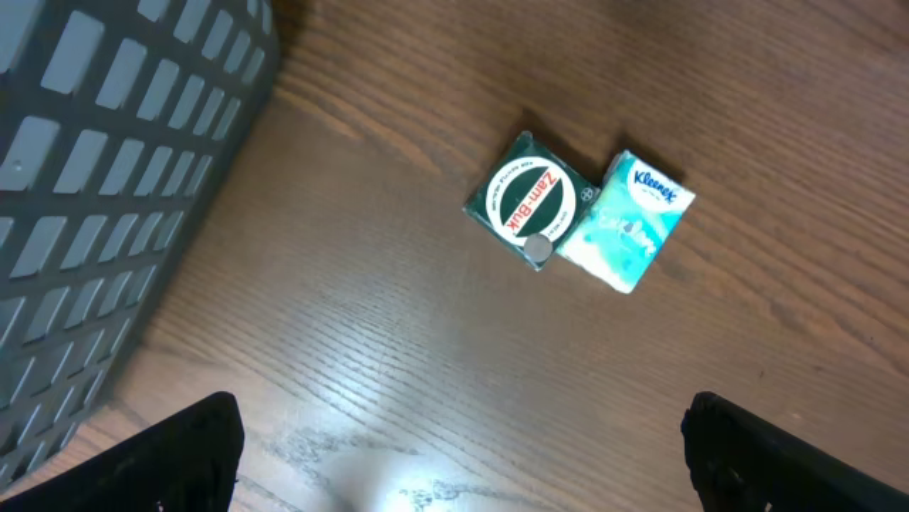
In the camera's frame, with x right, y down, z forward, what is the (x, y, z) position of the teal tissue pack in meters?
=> 0.095, -0.008, 0.280
